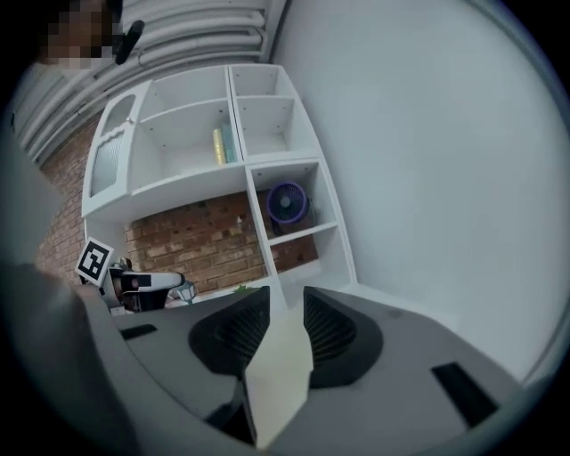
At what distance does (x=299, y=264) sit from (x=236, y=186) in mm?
521

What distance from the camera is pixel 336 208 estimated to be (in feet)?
1.54

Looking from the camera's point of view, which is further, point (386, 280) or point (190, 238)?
point (190, 238)

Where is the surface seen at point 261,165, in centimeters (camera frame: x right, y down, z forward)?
(-7.9, -19.4, 40.9)

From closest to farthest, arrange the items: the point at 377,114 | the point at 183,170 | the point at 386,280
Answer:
1. the point at 377,114
2. the point at 386,280
3. the point at 183,170

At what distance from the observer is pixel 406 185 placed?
1.170 ft

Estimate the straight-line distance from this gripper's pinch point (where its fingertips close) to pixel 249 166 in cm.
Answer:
39.2

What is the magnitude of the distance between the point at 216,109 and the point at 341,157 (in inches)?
23.77

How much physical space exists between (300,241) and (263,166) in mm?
467

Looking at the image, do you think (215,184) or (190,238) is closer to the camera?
(215,184)

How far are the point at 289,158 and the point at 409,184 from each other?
422 mm

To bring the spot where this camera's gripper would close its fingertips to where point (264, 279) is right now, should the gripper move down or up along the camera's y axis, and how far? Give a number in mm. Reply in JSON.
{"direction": "down", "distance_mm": 200}

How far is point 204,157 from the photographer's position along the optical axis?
0.58 meters

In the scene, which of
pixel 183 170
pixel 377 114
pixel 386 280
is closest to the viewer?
pixel 377 114

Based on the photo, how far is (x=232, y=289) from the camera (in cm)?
57.7

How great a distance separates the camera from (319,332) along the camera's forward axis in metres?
0.08

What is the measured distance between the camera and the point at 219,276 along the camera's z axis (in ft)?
2.06

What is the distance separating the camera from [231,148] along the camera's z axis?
0.46m

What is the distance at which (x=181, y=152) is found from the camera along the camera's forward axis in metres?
0.55

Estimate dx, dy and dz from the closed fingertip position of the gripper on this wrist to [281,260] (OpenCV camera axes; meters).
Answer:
(-0.015, 0.138, 0.607)

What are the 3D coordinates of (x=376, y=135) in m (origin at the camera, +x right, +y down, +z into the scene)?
(0.344, -0.341, 0.399)

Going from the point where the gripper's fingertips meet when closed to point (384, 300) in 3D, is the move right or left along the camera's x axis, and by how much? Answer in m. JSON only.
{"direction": "right", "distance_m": 0.302}

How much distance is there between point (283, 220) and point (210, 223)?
1.361ft

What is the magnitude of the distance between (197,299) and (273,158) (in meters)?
0.68

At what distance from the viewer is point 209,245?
630 mm

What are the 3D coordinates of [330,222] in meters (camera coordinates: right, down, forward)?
(0.160, -0.011, 0.466)

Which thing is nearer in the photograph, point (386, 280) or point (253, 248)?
point (386, 280)
